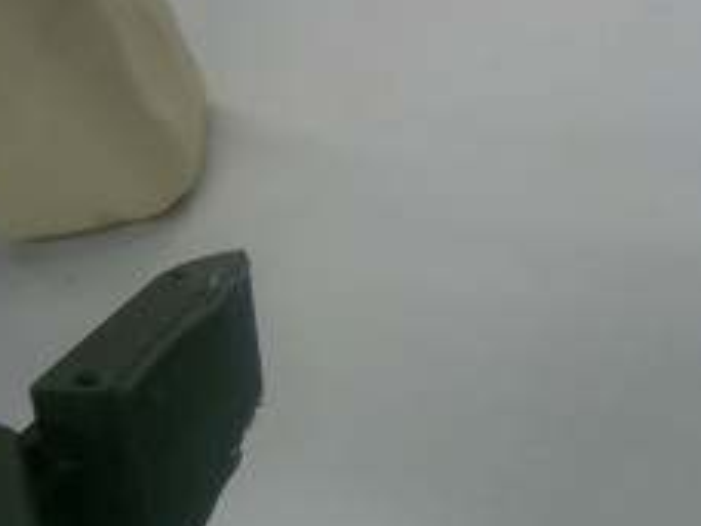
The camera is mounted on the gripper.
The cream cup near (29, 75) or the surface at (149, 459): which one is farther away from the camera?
The cream cup near (29, 75).
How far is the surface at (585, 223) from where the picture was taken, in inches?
8.5 in.
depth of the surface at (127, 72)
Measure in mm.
222 mm.
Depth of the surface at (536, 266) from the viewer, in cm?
20.9 cm.
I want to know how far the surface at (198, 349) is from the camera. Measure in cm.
8.6 cm.
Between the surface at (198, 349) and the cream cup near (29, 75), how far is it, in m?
0.155 m.
